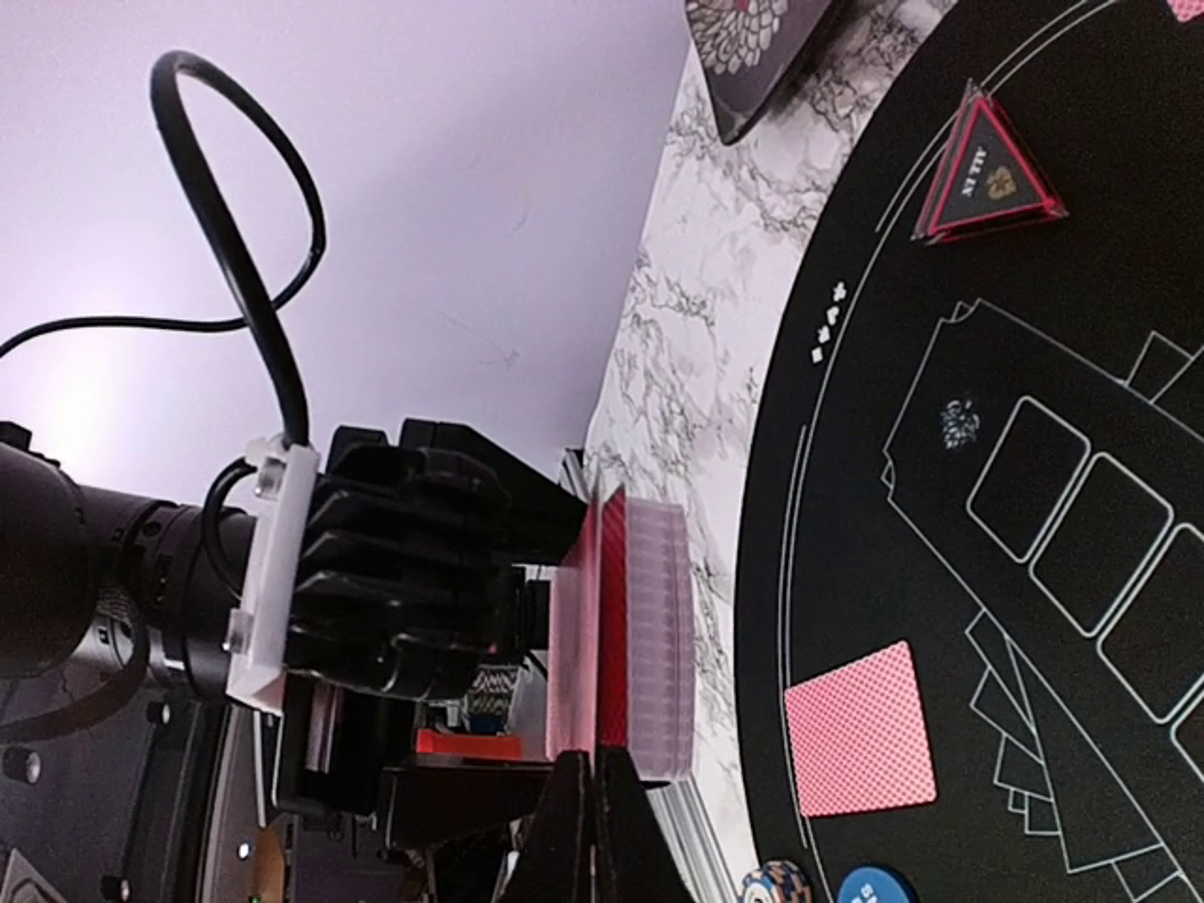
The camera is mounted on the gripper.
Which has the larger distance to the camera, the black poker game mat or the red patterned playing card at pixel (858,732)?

The red patterned playing card.

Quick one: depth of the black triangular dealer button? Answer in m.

Around 0.188m.

